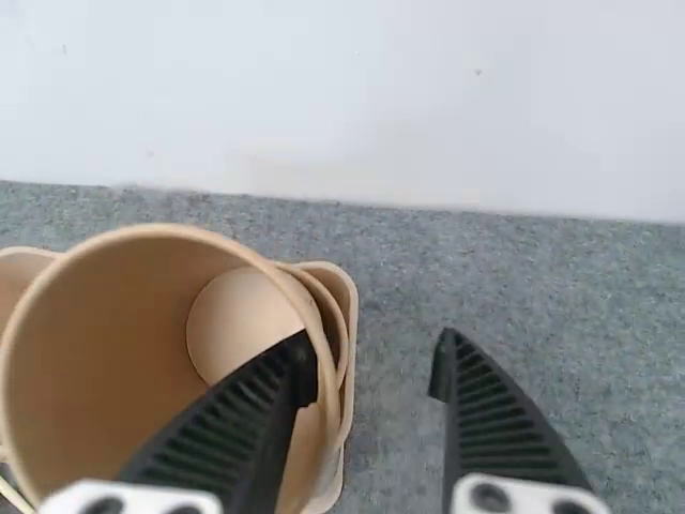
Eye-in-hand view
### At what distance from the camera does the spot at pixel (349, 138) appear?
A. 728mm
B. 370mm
B

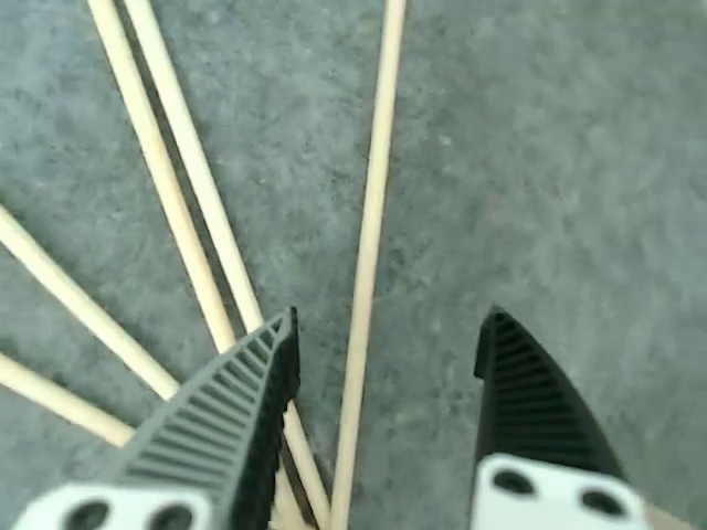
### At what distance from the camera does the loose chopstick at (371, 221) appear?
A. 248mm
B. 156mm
B

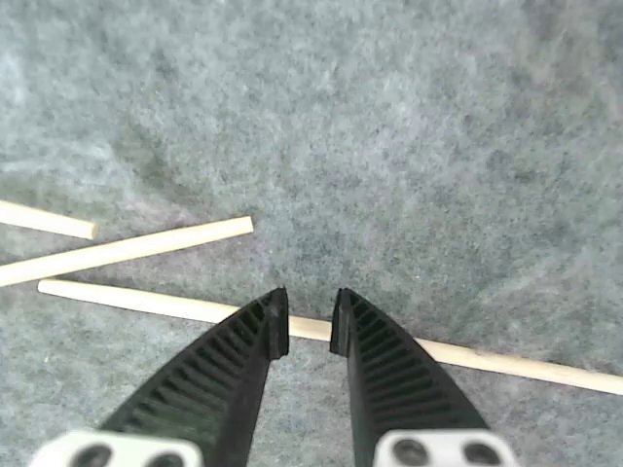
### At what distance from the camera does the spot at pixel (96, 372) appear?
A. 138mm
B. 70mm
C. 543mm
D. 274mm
A

